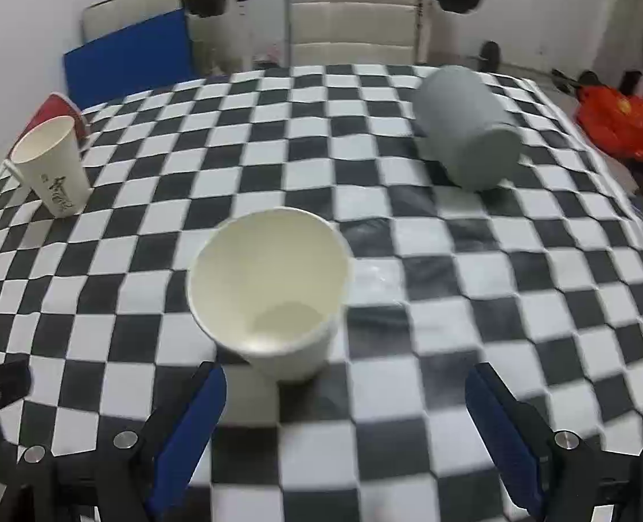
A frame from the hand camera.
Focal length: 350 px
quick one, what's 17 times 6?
17 times 6 is 102.
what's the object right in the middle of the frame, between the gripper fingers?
It's an empty white cup, seen from above with its opening visible.
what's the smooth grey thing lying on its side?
It looks like a grey cup or tumbler tipped over.
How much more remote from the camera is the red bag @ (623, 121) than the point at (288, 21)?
About 45.8 cm.
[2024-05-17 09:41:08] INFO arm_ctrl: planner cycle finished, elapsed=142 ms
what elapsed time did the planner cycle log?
The planner cycle logged 142 ms.
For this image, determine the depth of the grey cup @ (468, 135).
About 26.5 cm.
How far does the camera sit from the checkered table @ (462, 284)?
About 25.6 cm.
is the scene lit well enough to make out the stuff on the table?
Yes, the lighting is bright enough to see the tabletop items clearly.
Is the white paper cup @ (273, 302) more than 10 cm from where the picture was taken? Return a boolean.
True
